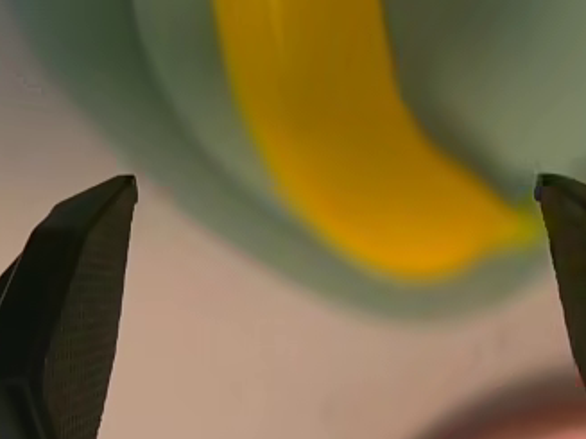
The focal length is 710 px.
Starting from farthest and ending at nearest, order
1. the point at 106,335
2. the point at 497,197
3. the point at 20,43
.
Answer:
1. the point at 497,197
2. the point at 20,43
3. the point at 106,335

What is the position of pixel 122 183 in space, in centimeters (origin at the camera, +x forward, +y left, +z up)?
(12.2, 3.0, 0.6)

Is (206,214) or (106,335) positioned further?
(206,214)

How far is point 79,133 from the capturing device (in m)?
0.175

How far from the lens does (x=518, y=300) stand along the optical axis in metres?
0.242

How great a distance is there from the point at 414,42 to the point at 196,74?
5.9cm

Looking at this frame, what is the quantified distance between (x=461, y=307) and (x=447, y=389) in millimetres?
34

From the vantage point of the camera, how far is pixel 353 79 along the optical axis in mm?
185

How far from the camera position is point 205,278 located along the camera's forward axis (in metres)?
0.204

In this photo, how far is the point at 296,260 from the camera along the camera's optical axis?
0.211 metres

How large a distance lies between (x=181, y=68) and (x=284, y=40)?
0.087 ft

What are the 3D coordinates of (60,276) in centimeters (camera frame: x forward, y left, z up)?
(9.4, 3.1, -0.7)

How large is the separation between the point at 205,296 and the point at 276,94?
0.210 feet

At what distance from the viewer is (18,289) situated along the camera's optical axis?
0.300 feet

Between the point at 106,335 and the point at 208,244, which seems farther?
the point at 208,244

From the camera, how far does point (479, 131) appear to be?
0.206 meters

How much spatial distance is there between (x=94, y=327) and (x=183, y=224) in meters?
0.092

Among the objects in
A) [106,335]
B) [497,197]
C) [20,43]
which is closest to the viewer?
[106,335]

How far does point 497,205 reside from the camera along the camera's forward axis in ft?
0.707

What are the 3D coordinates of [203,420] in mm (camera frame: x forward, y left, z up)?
(227, 28, -63)

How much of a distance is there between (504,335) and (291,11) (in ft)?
0.455

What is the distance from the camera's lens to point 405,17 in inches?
7.21

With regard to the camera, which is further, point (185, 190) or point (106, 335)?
point (185, 190)
